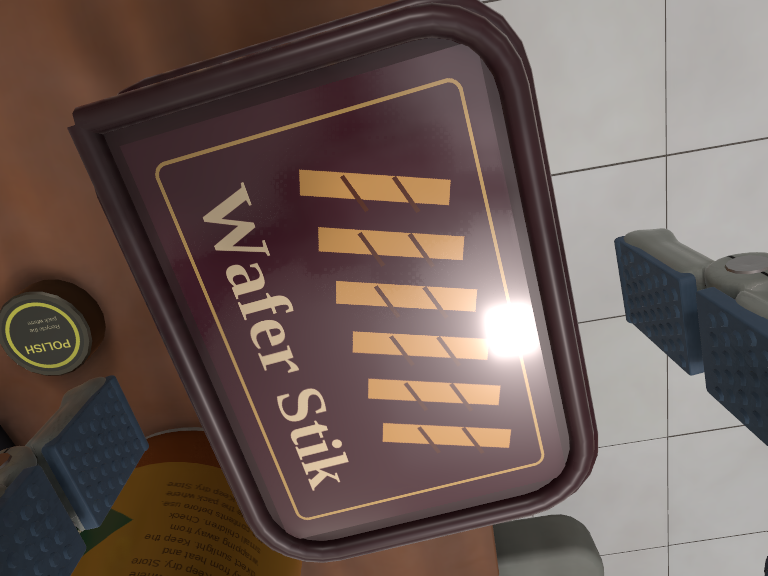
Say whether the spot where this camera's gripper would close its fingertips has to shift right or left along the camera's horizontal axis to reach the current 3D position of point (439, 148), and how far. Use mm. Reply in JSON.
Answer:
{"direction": "right", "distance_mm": 19}

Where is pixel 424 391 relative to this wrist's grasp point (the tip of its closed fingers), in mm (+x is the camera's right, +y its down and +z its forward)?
(16, 16, 21)

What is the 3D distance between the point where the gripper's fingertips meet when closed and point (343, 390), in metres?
0.027

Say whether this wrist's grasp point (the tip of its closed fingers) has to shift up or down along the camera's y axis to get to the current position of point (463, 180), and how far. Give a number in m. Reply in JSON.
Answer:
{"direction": "up", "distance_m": 0.045}

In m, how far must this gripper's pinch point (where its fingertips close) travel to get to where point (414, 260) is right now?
0.028

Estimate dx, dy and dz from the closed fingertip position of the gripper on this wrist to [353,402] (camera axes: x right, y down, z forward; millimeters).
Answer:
(-6, 19, 22)

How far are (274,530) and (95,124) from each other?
137 mm

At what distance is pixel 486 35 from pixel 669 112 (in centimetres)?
106.9

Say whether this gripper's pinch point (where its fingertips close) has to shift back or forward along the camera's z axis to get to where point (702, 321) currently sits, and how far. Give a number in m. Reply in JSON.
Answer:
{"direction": "back", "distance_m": 0.046}

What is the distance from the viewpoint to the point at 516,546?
1.597ft

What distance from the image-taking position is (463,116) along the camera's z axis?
161 mm

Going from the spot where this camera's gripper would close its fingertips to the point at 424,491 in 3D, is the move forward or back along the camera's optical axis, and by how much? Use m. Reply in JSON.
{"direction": "forward", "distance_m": 0.035}

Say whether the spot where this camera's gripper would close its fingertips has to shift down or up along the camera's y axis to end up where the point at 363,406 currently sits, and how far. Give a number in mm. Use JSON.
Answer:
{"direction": "down", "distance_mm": 21}

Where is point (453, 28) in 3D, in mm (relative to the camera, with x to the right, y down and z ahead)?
(17, -63, 151)

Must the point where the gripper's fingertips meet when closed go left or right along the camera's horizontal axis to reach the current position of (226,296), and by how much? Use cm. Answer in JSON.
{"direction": "left", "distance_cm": 4.1}

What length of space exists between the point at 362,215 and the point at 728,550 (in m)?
1.633

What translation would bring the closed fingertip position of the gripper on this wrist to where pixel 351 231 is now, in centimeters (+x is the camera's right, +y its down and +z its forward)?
(-0.5, -3.2, 0.2)

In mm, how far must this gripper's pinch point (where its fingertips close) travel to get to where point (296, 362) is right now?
29

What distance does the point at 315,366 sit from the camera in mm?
187

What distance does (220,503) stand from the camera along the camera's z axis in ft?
1.139
